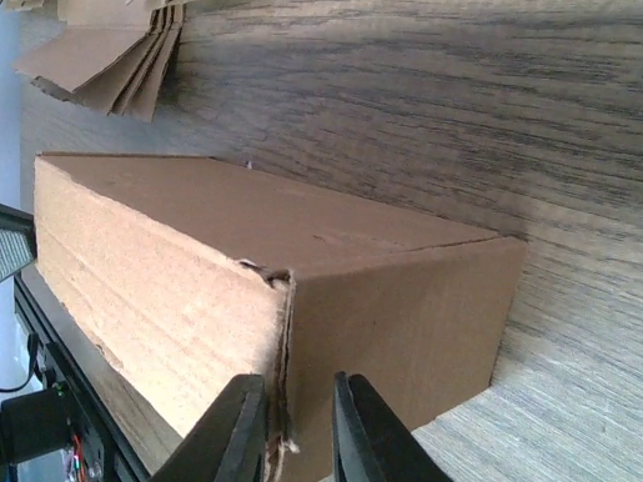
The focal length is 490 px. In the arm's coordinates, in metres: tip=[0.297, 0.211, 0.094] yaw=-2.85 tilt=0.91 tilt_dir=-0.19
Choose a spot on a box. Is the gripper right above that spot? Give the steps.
Box: at (202, 270)
Where the gripper would land: (308, 398)
Error right in the picture: about -0.024 m
Error up in the picture: about 0.023 m
Picture right, in the arm's axes = (cos(yaw), sin(yaw)) = (cos(-2.85), sin(-2.85)) = (-0.958, -0.287)
Picture up, in the arm's axes = (-sin(yaw), cos(yaw)) = (0.287, -0.958)
Move = error right * picture right + error up * picture up = -0.024 * (-0.958, -0.287) + 0.023 * (0.287, -0.958) = (0.030, -0.015) m
New position = tip + move = (0.297, 0.211) + (0.030, -0.015) = (0.327, 0.196) m
Distance to move = sqrt(0.030^2 + (-0.015)^2) = 0.034 m
Lined up (within 0.02 m)? 0.034 >= 0.02, so no
